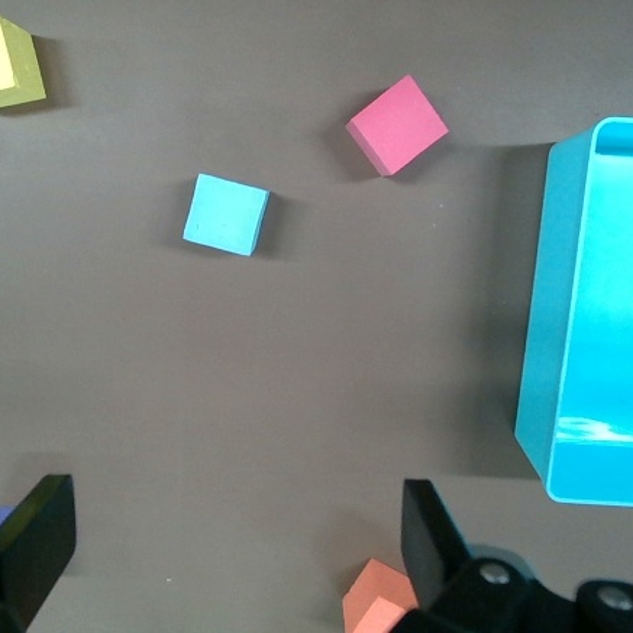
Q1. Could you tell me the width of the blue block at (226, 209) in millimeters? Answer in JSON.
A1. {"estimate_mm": 62}

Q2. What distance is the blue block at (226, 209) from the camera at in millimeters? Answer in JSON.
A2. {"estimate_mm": 489}

